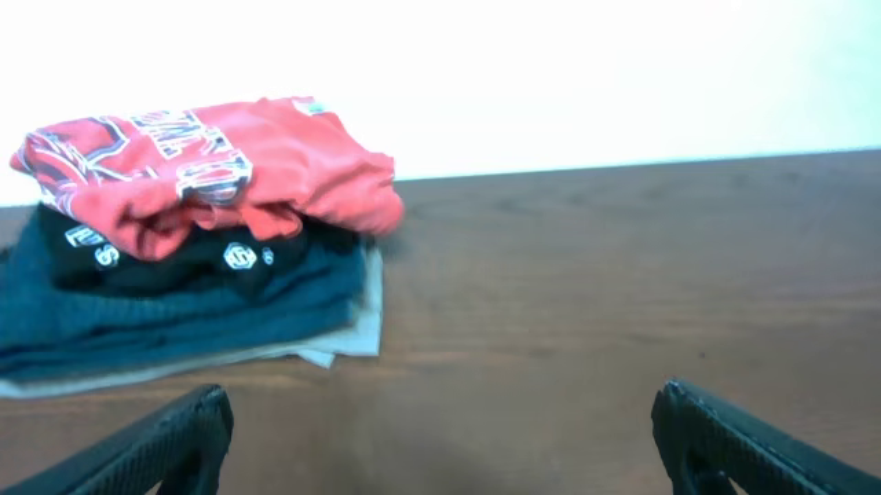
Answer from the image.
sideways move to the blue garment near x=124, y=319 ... left 20.2 centimetres
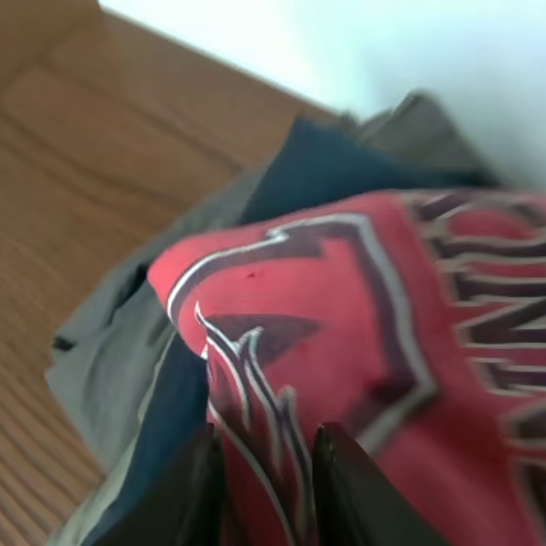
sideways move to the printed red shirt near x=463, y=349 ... right 5.3 centimetres
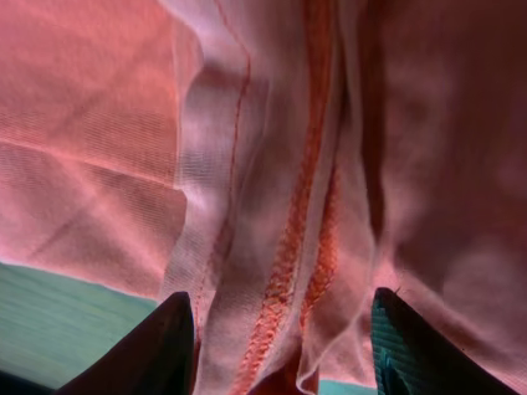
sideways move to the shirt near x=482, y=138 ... right 4.4 centimetres
